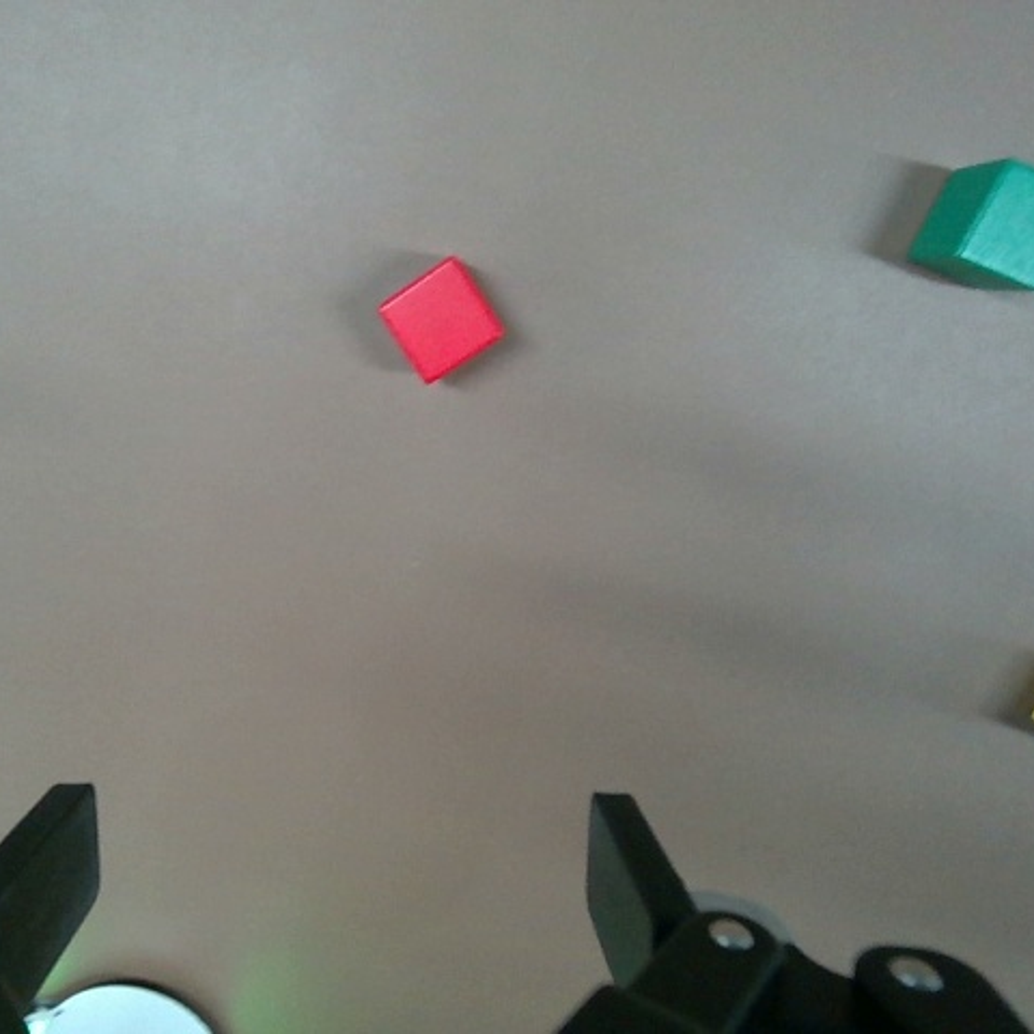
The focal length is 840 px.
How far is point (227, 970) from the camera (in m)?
0.643
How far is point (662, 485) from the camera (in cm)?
51.0
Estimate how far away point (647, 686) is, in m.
0.550
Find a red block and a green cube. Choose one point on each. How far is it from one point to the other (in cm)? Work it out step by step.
Red block: pixel (440, 317), depth ≈ 43.9 cm
Green cube: pixel (1000, 225), depth ≈ 41.0 cm
Gap across the image ≈ 27.9 cm
Depth gap = 43.9 − 41.0 = 2.9 cm
Straight-line distance = √(gap across the image² + depth gap²) = √(27.9² + 2.9²) = 28.1 cm
